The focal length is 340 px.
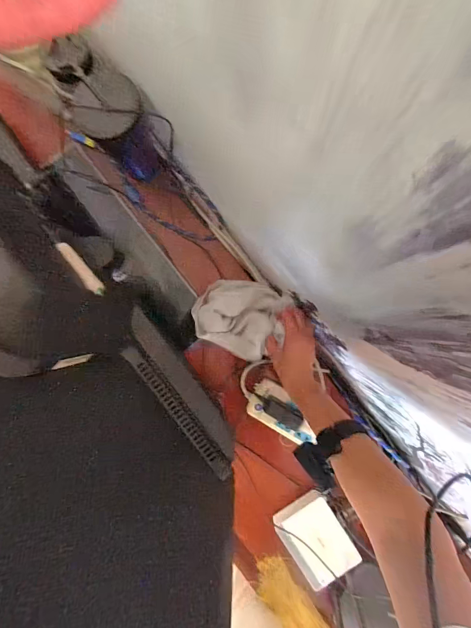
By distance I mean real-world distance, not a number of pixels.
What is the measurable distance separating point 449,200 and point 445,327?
0.102 m

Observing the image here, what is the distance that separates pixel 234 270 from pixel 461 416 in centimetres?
48.8

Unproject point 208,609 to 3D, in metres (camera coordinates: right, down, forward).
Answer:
(-0.025, 0.275, 0.311)

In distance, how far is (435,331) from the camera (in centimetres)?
23.3

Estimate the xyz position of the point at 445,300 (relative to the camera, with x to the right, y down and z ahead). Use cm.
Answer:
(12.5, -0.8, 19.6)

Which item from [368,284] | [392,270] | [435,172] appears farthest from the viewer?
[368,284]

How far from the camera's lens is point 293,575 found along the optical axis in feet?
2.111

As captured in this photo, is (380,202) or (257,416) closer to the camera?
(380,202)

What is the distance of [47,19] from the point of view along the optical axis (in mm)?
124

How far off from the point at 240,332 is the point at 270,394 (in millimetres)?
139

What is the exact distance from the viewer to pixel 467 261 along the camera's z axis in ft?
0.520

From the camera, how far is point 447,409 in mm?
309

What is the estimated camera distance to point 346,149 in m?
0.183

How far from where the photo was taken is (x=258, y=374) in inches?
25.86

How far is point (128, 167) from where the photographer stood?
2.105 feet

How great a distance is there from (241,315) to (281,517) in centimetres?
39.6

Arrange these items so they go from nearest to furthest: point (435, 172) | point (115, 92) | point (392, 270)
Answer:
1. point (435, 172)
2. point (392, 270)
3. point (115, 92)

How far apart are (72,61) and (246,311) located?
464 millimetres

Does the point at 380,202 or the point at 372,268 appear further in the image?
the point at 372,268

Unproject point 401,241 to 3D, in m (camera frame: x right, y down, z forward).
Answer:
(0.098, -0.042, 0.195)

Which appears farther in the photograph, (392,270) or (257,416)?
(257,416)

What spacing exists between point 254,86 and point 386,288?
0.556ft

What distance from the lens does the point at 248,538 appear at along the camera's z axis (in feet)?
2.199
